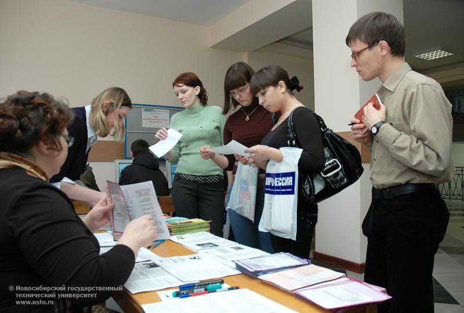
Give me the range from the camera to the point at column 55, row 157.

Around 1.51 m

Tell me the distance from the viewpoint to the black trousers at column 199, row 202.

Around 2.78 m

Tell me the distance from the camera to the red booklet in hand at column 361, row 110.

Around 2.05 m

